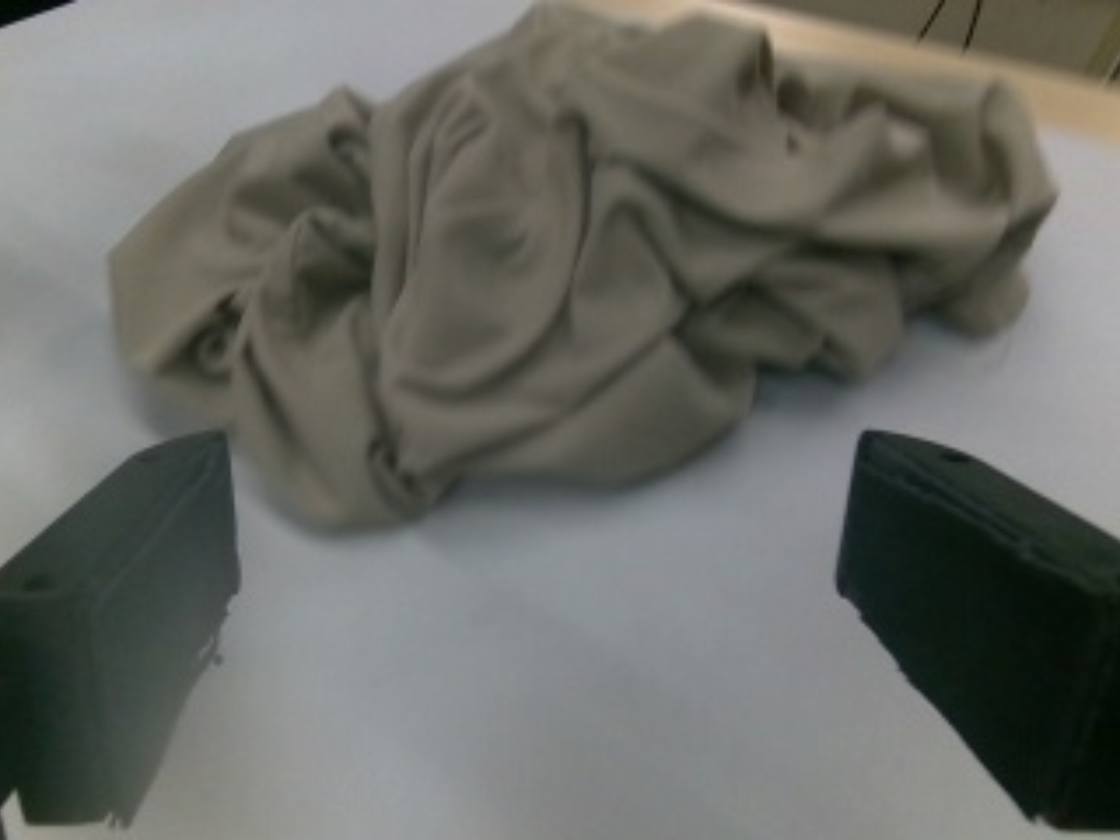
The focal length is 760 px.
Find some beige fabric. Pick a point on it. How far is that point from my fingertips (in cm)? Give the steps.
Where the fingertips would meet: pixel (527, 477), depth ≈ 11.2 cm
Beige fabric: pixel (477, 278), depth ≈ 18.5 cm
Forward = object depth − fingertip depth = 18.5 − 11.2 = 7.3 cm
Right of the fingertips ≈ -0.6 cm
Down from the fingertips ≈ -4.3 cm
Total distance = √(forward² + right² + down²) = √(7.3² + (-0.6)² + (-4.3)²) = 8.5 cm
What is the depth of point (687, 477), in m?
0.194
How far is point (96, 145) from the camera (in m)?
0.338
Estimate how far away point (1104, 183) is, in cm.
25.8
